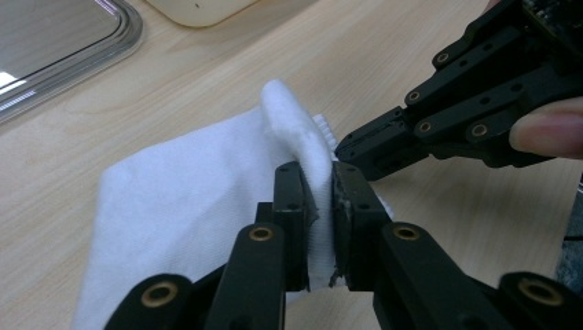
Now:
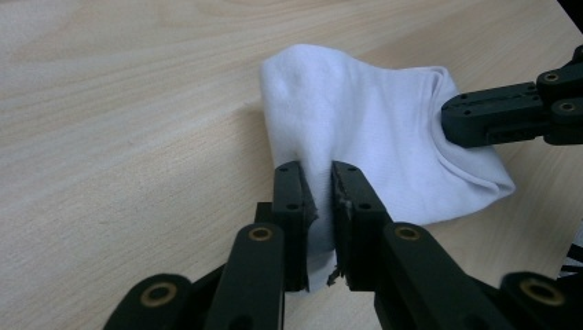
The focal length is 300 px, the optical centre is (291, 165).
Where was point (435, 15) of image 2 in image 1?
[335, 32]
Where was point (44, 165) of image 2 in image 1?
out of view
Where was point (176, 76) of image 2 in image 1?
[49, 210]
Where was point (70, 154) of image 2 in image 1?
out of view
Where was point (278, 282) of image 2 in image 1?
on the gripper
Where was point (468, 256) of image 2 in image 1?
hidden
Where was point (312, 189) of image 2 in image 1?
moved
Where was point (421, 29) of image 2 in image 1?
[320, 54]
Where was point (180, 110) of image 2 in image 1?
[55, 243]
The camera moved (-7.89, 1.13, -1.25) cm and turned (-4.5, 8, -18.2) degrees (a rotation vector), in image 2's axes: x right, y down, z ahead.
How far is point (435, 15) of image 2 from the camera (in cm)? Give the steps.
Same point in image 1: (335, 32)
Lens distortion: small
Without the rotation = (335, 32) rotated by (4.5, -8, 18.2) degrees = (338, 21)
Shift in x = 338 − 435 = -97 px
Pixels from centre = 338 − 291 = 47 px
Depth = (focal length × move right − pixels from centre × move ahead) ÷ shift = (300 × (-7.89) − 47 × (-1.25)) ÷ (-97) = (-2367 − (-58.75)) ÷ (-97) = -2308.25 ÷ (-97) = 23.8 cm
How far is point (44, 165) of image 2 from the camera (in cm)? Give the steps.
Same point in image 1: out of view, so can't triangulate
Depth ≈ 10.3 cm
